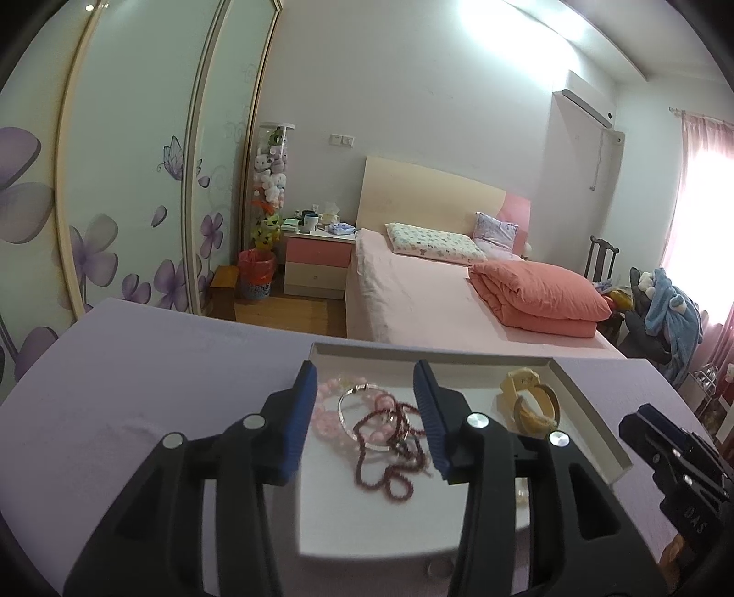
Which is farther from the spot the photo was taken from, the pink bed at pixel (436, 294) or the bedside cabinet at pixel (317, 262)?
the bedside cabinet
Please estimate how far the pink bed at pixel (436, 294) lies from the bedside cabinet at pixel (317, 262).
89 cm
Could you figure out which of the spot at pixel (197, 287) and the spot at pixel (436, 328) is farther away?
the spot at pixel (197, 287)
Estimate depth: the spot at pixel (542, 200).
211 cm
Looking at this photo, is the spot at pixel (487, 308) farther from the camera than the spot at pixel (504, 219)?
no
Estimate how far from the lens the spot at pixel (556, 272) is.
121 cm
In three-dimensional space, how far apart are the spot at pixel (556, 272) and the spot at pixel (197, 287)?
189 cm
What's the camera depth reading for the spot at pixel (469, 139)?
187 cm
